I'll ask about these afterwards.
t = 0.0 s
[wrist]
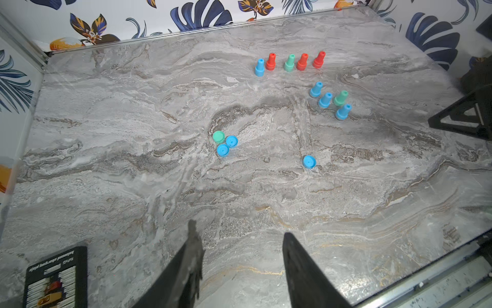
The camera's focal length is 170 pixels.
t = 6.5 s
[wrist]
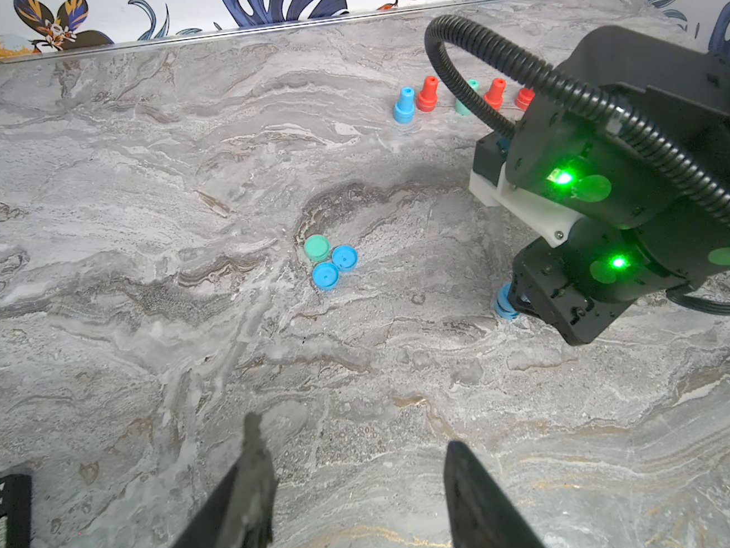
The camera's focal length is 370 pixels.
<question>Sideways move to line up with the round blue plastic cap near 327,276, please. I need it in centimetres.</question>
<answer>3.1 centimeters left</answer>
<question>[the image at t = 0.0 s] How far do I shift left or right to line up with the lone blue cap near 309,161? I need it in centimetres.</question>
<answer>14.2 centimeters right</answer>
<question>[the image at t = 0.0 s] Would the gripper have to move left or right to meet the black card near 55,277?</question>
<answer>left</answer>
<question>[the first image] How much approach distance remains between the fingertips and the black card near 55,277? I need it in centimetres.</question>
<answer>approximately 7.8 centimeters</answer>
